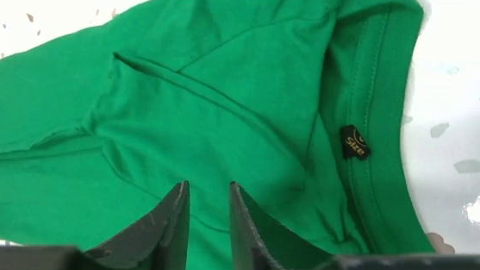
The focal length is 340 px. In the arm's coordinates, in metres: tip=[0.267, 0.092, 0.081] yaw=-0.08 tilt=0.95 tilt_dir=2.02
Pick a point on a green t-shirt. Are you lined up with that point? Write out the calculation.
Green t-shirt: pixel (230, 78)
Going straight down, the gripper lands at: (268, 172)
Offset right in the picture: about -0.023 m
Offset up in the picture: about 0.054 m
Picture right, in the arm's axes = (cos(yaw), sin(yaw)) = (cos(-0.08), sin(-0.08)) = (0.997, -0.080)
Picture up, in the arm's axes = (-sin(yaw), cos(yaw)) = (0.080, 0.997)
Move = offset right * picture right + offset up * picture up = -0.023 * (0.997, -0.080) + 0.054 * (0.080, 0.997) = (-0.019, 0.056) m
Goal = tip + move = (0.267, 0.092) + (-0.019, 0.056) = (0.248, 0.148) m
Length of the move = sqrt((-0.019)^2 + 0.056^2) = 0.059 m
Lined up (within 0.02 m)? 0.059 >= 0.02, so no
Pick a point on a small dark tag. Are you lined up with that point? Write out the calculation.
Small dark tag: pixel (354, 146)
Going straight down, the gripper lands at: (268, 172)
Offset right in the picture: about 0.046 m
Offset up in the picture: about 0.017 m
Picture right, in the arm's axes = (cos(yaw), sin(yaw)) = (cos(-0.08), sin(-0.08)) = (0.997, -0.080)
Picture up, in the arm's axes = (-sin(yaw), cos(yaw)) = (0.080, 0.997)
Move = offset right * picture right + offset up * picture up = 0.046 * (0.997, -0.080) + 0.017 * (0.080, 0.997) = (0.047, 0.013) m
Goal = tip + move = (0.267, 0.092) + (0.047, 0.013) = (0.314, 0.105) m
Length of the move = sqrt(0.047^2 + 0.013^2) = 0.049 m
Lined up (within 0.02 m)? 0.049 >= 0.02, so no
